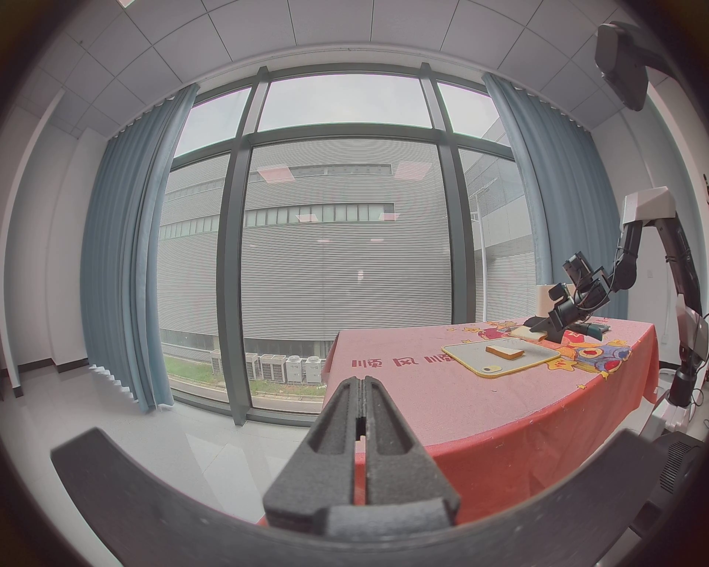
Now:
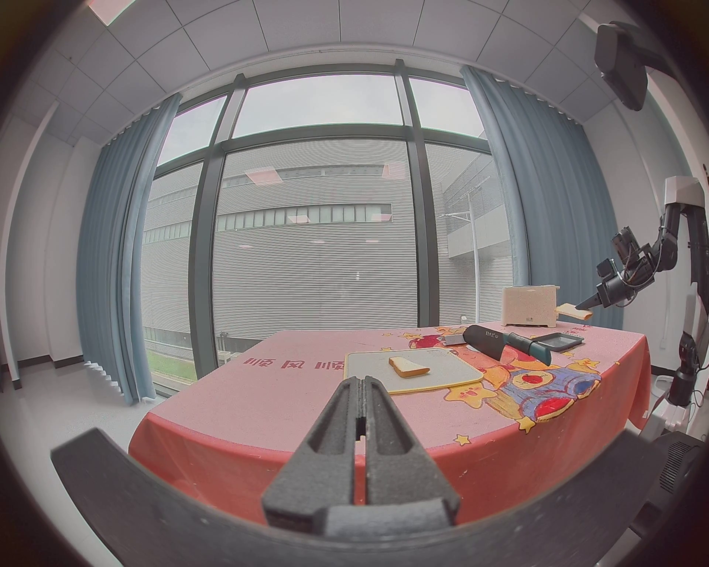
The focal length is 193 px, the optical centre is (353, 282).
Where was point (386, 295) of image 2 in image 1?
[423, 293]
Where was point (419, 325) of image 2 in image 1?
[454, 321]
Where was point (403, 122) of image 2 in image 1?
[432, 125]
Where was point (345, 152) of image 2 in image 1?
[380, 151]
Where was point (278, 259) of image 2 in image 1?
[315, 257]
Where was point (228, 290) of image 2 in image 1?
[259, 289]
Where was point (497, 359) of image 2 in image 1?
[558, 341]
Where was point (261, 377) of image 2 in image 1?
[393, 377]
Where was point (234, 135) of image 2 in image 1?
[259, 129]
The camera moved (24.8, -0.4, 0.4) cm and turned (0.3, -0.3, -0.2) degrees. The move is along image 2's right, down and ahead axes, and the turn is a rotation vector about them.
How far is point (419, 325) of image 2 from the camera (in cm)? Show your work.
Match in image 1: (454, 321)
Lens distortion: too large to triangulate
Depth ≈ 114.1 cm
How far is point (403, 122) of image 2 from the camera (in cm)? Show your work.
Match in image 1: (432, 125)
Lens distortion: too large to triangulate
Depth ≈ 117.0 cm
